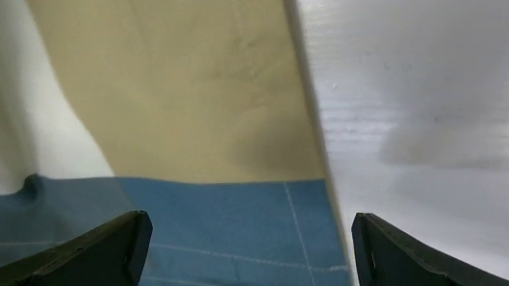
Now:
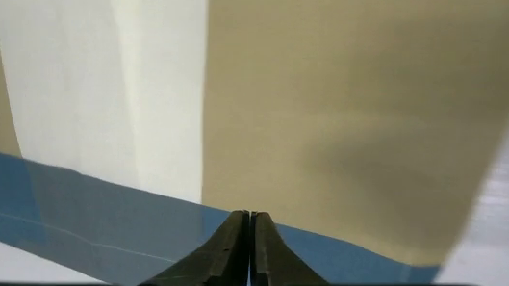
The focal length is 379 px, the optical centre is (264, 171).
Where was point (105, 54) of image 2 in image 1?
out of view
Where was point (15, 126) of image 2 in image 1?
out of view
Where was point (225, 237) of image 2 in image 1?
on the gripper
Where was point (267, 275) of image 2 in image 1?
on the gripper
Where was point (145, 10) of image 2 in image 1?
out of view
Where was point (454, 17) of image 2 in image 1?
out of view
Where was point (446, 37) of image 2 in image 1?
out of view
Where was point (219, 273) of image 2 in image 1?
on the gripper
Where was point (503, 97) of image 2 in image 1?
out of view
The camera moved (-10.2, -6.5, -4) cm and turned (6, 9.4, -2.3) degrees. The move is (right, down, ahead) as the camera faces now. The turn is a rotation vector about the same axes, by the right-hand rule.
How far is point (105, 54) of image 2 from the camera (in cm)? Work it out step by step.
In image 1: out of view, so can't triangulate
Depth by eye ≈ 20.4 cm
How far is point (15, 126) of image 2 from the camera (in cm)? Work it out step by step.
In image 1: out of view, so can't triangulate
Depth by eye ≈ 24.9 cm
